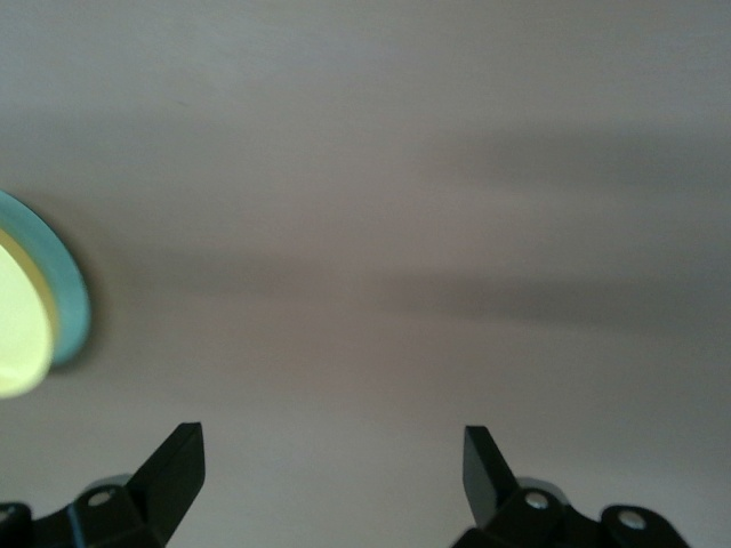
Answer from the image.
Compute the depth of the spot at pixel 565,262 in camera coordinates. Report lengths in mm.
310
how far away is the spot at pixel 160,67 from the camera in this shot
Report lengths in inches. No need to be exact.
12
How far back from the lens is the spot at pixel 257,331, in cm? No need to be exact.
37
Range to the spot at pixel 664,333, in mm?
322
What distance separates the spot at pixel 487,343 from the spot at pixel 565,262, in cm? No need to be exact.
8
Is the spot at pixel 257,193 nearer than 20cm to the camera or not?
Nope.
